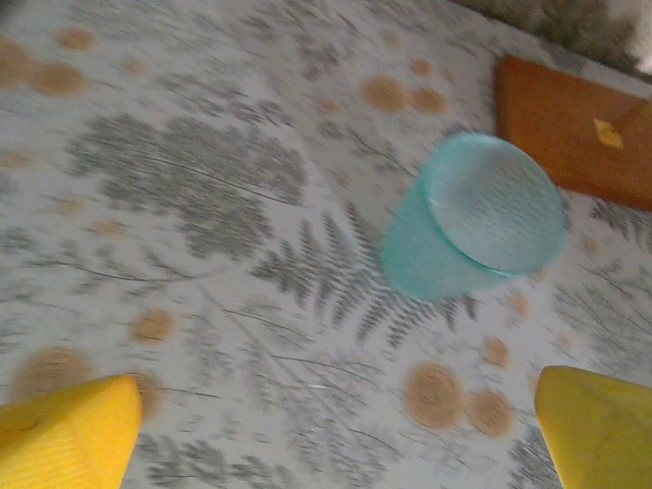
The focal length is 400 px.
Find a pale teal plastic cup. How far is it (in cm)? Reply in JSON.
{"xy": [479, 221], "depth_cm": 20.7}
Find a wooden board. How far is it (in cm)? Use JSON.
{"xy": [548, 109], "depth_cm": 34.9}
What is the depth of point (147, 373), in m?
0.22
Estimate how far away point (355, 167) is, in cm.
30.2
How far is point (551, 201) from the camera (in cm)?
20.1
